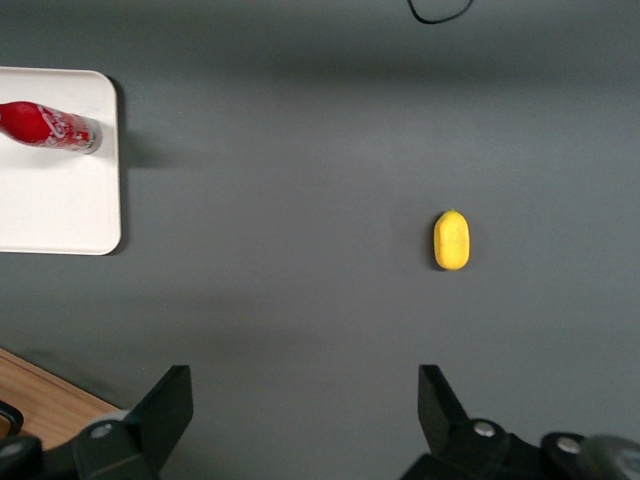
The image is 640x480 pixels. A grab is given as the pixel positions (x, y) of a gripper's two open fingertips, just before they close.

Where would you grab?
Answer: [[423, 237], [472, 239]]

